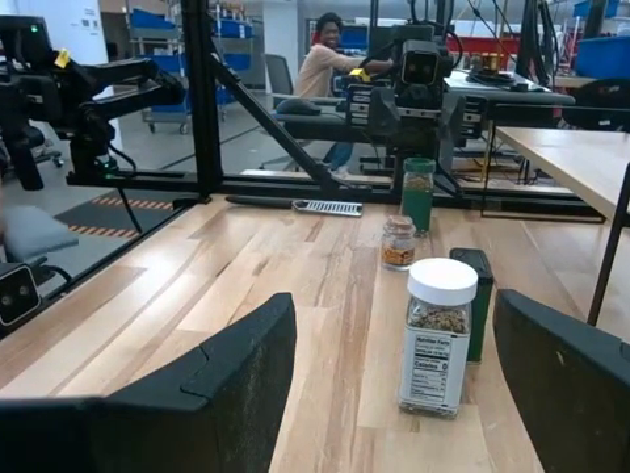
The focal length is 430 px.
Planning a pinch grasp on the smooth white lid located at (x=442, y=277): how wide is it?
42 mm
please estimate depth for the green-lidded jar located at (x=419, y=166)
575 mm
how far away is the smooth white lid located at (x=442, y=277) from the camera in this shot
273 mm
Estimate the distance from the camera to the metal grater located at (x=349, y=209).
716 mm
